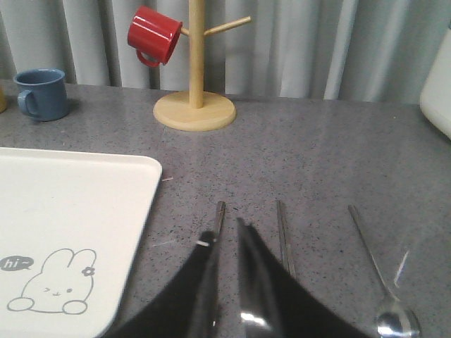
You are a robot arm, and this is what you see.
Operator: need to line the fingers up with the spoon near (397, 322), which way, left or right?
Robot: Right
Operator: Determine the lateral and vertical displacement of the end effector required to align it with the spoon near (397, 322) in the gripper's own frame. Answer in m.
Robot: Right: 0.144 meters, then down: 0.162 meters
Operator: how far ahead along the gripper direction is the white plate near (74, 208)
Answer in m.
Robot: 0.257 meters
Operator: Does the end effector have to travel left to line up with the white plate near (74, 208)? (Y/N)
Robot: Y
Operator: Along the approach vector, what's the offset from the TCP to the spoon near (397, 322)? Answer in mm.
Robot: 134 millimeters
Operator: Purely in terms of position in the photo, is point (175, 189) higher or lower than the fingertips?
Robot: Higher
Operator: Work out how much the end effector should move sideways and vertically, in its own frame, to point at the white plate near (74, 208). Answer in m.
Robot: Left: 0.176 meters, then down: 0.120 meters
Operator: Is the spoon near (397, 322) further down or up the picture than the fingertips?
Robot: Down
